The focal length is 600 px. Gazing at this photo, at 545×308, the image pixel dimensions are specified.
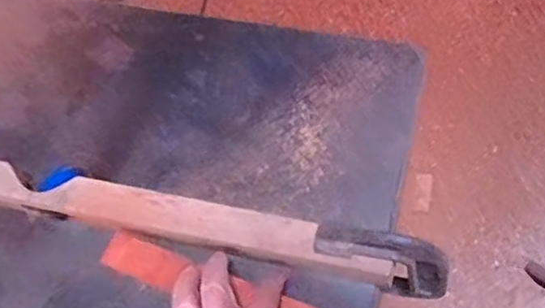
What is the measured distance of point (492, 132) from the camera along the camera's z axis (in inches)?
53.73

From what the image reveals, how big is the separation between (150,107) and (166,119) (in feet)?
0.083

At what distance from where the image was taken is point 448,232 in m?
1.302

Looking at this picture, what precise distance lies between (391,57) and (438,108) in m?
0.825

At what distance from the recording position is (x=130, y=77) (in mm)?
696

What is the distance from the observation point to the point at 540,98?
1.385 m

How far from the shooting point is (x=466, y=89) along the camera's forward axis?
142.7cm

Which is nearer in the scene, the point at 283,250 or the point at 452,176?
the point at 283,250

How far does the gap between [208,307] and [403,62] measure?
31.3 centimetres

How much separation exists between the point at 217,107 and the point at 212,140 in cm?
3.8

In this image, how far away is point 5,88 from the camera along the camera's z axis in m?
0.720

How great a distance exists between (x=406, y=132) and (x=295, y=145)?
4.46 inches

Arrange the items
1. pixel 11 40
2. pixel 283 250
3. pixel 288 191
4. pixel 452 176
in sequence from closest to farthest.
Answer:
pixel 283 250, pixel 288 191, pixel 11 40, pixel 452 176

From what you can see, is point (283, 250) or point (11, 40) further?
point (11, 40)

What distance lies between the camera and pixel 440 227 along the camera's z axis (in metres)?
1.308

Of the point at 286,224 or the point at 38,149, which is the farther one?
the point at 38,149

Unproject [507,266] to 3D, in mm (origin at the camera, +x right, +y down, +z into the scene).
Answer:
(504, 244, 1246)

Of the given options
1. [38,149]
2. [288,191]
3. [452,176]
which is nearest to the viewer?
[288,191]

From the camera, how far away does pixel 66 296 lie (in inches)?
23.65

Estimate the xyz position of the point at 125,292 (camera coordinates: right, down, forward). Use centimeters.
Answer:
(-13.0, 12.5, 58.8)

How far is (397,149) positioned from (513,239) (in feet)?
2.698

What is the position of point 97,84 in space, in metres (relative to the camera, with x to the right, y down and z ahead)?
(-0.187, -0.077, 0.701)

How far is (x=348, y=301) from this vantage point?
54.4 cm
